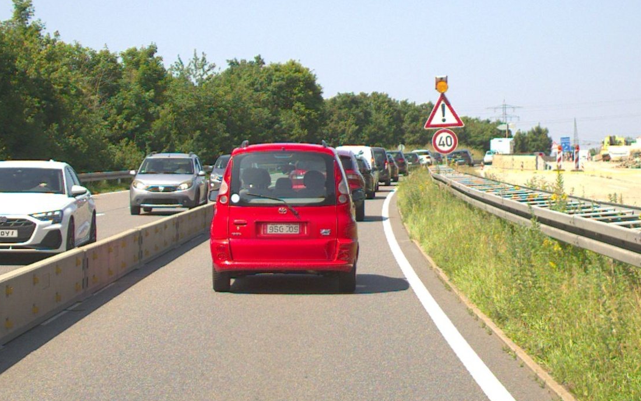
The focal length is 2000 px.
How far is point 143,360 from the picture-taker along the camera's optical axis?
1505 cm

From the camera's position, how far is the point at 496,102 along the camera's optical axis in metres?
58.4

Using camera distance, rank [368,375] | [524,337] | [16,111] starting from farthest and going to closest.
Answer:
[16,111] → [524,337] → [368,375]

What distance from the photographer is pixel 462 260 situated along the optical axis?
2536 centimetres

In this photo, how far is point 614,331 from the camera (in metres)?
13.5

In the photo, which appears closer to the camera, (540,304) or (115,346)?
(115,346)

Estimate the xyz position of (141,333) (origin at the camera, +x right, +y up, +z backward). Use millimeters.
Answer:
(-1533, -1128, -17103)

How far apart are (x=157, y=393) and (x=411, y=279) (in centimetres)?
1193

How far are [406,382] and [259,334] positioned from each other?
3.96 m

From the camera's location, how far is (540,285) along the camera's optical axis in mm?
17247

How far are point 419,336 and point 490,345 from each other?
39.0 inches

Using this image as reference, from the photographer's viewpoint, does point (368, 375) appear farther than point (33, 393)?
Yes

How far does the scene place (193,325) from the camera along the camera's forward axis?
1786 cm

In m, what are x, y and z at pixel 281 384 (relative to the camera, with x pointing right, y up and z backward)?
(-0.26, -1.22, -13.41)

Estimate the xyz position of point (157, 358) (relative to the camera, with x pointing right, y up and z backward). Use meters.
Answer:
(-1.23, -1.18, -15.03)

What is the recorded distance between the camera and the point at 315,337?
16.8m

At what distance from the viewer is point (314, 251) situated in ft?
70.5

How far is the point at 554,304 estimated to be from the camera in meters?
16.7

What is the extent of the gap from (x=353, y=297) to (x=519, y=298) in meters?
3.17

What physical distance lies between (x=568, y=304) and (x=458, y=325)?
5.21ft

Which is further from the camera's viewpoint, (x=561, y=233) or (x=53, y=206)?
(x=53, y=206)

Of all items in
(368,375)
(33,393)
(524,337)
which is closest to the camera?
(33,393)

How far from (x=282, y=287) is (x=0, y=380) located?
9535 millimetres
